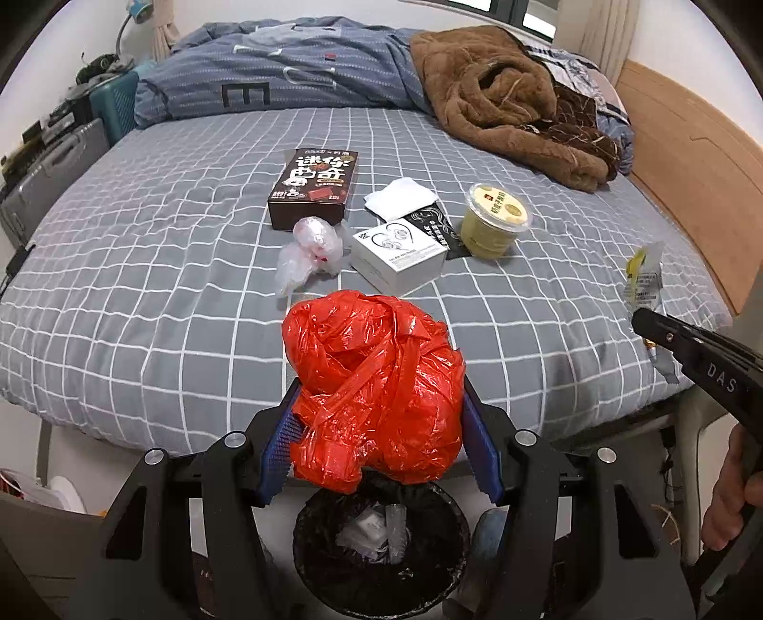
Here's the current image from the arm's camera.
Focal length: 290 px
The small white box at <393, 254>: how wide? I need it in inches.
3.4
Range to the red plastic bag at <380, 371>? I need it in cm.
9.2
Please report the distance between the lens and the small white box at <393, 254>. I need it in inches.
10.7
